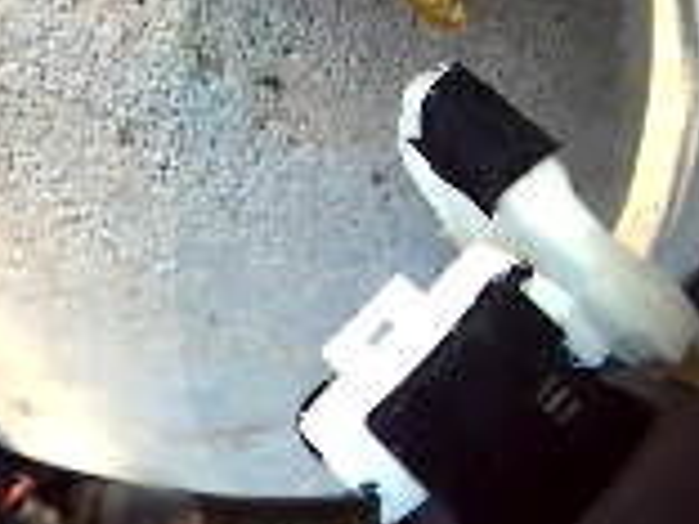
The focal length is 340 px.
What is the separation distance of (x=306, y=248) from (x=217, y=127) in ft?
0.16

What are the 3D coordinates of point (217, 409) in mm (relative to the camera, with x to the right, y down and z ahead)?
(-59, 74, 154)

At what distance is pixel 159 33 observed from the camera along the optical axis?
0.204 feet

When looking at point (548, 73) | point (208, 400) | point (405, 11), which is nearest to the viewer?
point (405, 11)

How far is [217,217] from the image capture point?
0.312 ft

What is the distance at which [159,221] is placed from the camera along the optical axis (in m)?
0.09

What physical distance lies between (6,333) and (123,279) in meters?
0.07

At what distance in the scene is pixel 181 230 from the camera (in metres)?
0.09

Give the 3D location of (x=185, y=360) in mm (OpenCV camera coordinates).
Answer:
(-64, 43, 128)

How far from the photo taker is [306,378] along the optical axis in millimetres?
151

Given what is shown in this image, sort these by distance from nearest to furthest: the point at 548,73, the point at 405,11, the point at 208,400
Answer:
1. the point at 405,11
2. the point at 548,73
3. the point at 208,400

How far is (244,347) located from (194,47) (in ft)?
0.35

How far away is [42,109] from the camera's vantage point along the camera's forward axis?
6.1 centimetres

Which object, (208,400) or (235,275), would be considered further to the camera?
(208,400)

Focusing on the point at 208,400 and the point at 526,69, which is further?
the point at 208,400

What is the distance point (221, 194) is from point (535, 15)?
115mm

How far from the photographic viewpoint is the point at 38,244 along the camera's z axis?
0.08 m

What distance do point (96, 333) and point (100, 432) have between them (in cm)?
9.5

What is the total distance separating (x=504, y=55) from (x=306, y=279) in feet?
0.32

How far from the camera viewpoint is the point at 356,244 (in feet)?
0.38

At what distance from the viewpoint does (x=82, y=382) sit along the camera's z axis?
0.415ft

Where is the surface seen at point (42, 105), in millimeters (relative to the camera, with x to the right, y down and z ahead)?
(-81, -40, 60)

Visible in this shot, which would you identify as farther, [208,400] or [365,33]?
[208,400]
